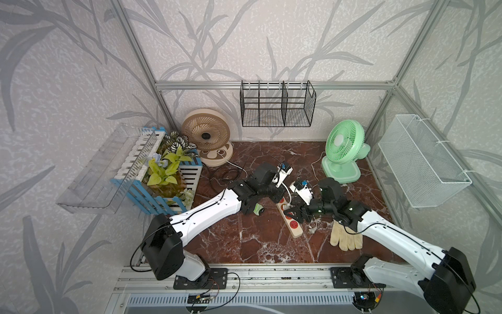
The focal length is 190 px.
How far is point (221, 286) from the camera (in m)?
0.73
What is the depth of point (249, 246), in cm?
83.3
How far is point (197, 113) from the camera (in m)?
0.91
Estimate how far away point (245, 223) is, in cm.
89.3
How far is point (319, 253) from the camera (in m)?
0.81
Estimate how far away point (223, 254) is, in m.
0.81
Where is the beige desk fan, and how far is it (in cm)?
(207, 130), 93.8 cm
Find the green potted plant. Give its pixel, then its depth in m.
(162, 168), 0.814 m
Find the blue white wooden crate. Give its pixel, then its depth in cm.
(157, 175), 75.6 cm
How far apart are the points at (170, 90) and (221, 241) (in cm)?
79.0
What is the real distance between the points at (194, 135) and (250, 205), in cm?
53.6
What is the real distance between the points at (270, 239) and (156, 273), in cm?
51.5
